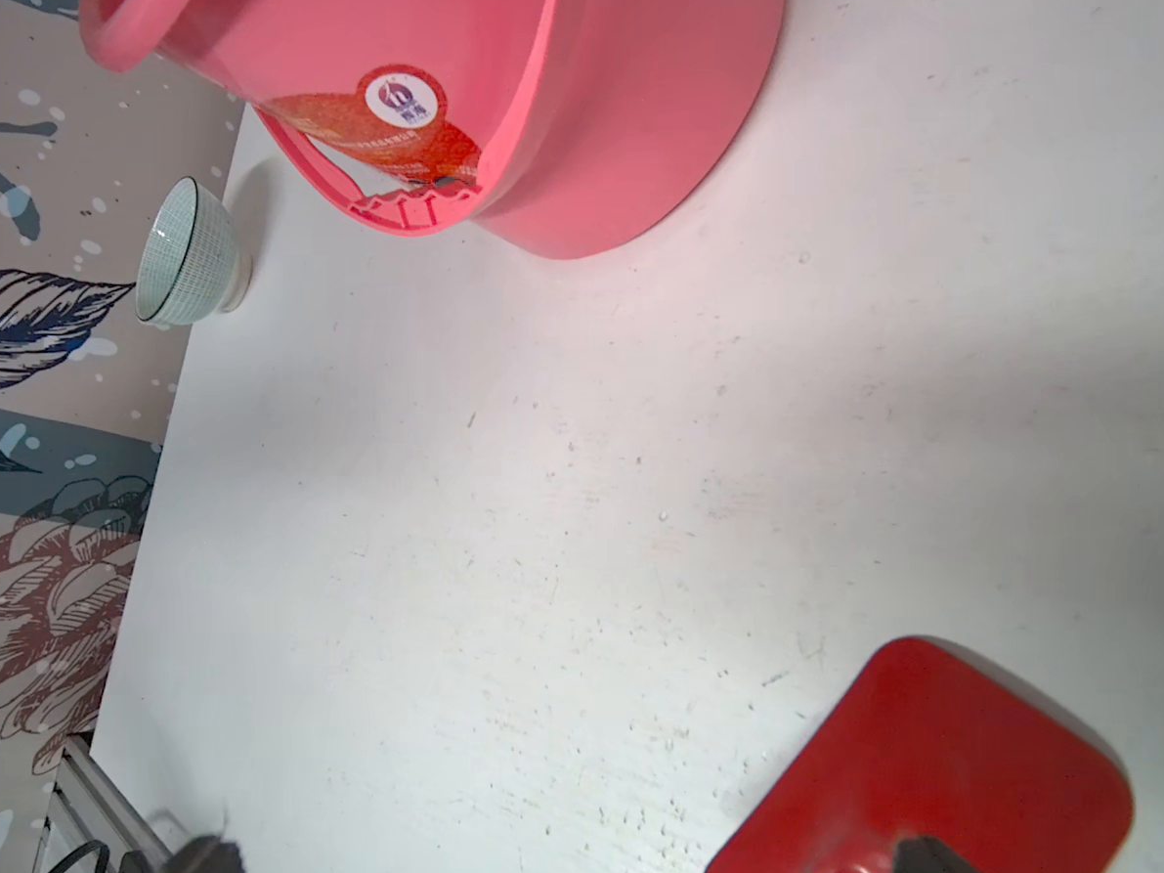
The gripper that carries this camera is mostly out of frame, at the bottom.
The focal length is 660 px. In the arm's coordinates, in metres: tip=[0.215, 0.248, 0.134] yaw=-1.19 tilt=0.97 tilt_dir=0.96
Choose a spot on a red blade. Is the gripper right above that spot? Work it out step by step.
Red blade: at (916, 807)
Going straight down, the gripper lands at: (822, 801)
Error right in the image: about 0.022 m
Error up in the image: about 0.000 m
Image right, in the arm's axes = (cos(yaw), sin(yaw)) = (cos(-1.19), sin(-1.19)) = (0.372, -0.928)
Image up, in the arm's axes = (-sin(yaw), cos(yaw)) = (0.928, 0.372)
Move = error right * image right + error up * image up = 0.022 * (0.372, -0.928) + 0.000 * (0.928, 0.372) = (0.008, -0.020) m
Target = tip + move = (0.215, 0.248) + (0.008, -0.020) = (0.223, 0.228) m
Length of the move = sqrt(0.008^2 + (-0.020)^2) = 0.022 m
Lined up (within 0.02 m)? 0.022 >= 0.02, so no
